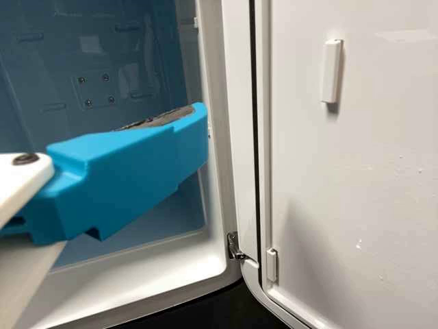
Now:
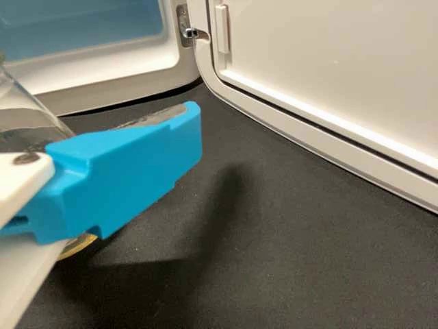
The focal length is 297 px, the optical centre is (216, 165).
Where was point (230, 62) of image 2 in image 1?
[276, 284]
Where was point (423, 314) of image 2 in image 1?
out of view
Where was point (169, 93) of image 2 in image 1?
[214, 293]
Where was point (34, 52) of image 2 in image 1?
[92, 250]
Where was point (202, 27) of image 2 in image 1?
[252, 255]
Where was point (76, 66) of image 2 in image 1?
[133, 271]
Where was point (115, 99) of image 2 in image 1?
[167, 305]
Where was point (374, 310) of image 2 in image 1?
out of view
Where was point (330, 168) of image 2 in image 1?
out of view
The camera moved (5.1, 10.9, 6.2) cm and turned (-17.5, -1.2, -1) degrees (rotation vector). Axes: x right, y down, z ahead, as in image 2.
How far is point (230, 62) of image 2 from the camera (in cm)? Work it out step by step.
In image 1: (276, 284)
Lens distortion: small
Without the rotation = (276, 284) rotated by (17.5, 1.2, 1) degrees = (277, 189)
Shift in y = 189 - 62 = 127 px
Pixels from centre = 189 - 165 = 24 px
Depth = (focal length * move down - pixels from centre * move ahead) / shift = (297 * 10.9 - 24 * 6.2) / 127 = (3237.3 - 148.8) / 127 = 3088.5 / 127 = 24.3 cm
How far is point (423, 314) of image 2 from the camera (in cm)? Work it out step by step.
In image 1: out of view, so can't triangulate
Estimated depth ~ 13.7 cm
